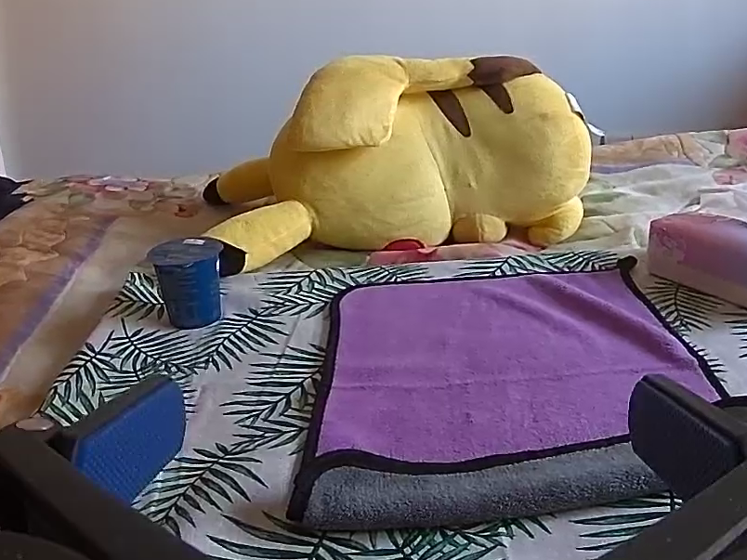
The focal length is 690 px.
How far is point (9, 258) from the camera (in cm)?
70.7
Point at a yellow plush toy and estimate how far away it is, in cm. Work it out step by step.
Position in the image: (434, 162)
Opposite edges: (393, 57), (408, 244)
Apparent size = √((408 − 393)² + (244 − 57)²) = 188 px
Physical size ≈ 22.3 cm
Distance from the camera = focal length × physical size / apparent size = 690 × 22.3 / 188 = 81.8 cm
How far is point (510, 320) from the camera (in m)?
0.58
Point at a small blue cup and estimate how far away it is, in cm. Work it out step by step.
Position in the image: (186, 283)
Opposite edges: (185, 239), (185, 329)
Apparent size = 329 − 239 = 90 px
Physical size ≈ 8.1 cm
Distance from the camera = focal length × physical size / apparent size = 690 × 8.1 / 90 = 62.1 cm
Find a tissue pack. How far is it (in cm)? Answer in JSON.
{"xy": [736, 266], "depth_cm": 57.9}
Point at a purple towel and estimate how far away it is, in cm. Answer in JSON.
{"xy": [497, 368], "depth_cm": 50.6}
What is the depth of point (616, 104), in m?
1.85
